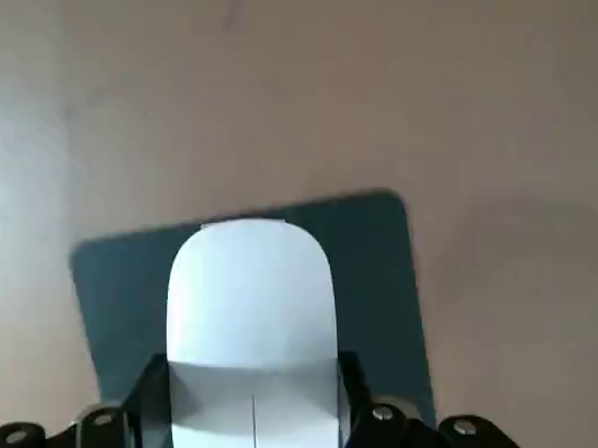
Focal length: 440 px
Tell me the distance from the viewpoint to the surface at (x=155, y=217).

The range from the camera to the surface at (x=155, y=217) is 20.5 cm.

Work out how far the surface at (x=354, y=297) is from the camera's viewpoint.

Along the camera's viewing axis, the surface at (x=354, y=297) is 20.5 cm out.

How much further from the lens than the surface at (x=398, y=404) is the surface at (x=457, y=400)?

From the camera, the surface at (x=457, y=400) is more distant than the surface at (x=398, y=404) by 9.6 cm.

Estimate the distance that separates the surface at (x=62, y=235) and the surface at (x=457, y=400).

The segment joining the surface at (x=62, y=235) and the surface at (x=457, y=400) has a length of 20.6 cm.

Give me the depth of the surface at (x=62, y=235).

The camera depth at the surface at (x=62, y=235) is 20.8 cm.

